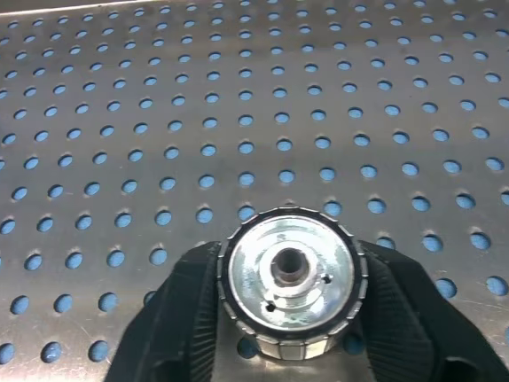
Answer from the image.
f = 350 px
narrower than 7 centimetres, the metal roller?
A. Yes B. No
-> A. Yes
How far does the metal roller lie from the point of view of this shot?
A. 6.2 centimetres B. 12.3 centimetres C. 8.8 centimetres D. 17.3 centimetres
-> C. 8.8 centimetres
